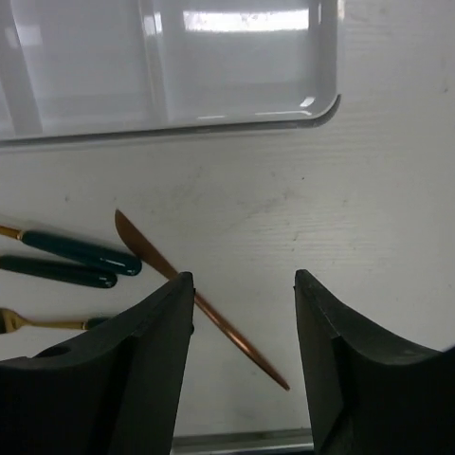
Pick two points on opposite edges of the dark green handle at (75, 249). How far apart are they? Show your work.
Real span: about 8.5 cm
Endpoints: (21, 235), (141, 268)
Span in pixels = sqrt((141 - 21)^2 + (268 - 235)^2) = 124 px
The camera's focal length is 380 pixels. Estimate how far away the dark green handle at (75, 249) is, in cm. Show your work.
Depth = focal length * real span / span in pixels = 380 * 8.5 / 124 = 26.0 cm
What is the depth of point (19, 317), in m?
0.292
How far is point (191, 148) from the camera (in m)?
0.252
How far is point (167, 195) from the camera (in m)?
0.263
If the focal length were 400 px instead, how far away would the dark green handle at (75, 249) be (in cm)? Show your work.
Depth = focal length * real span / span in pixels = 400 * 8.5 / 124 = 27.4 cm
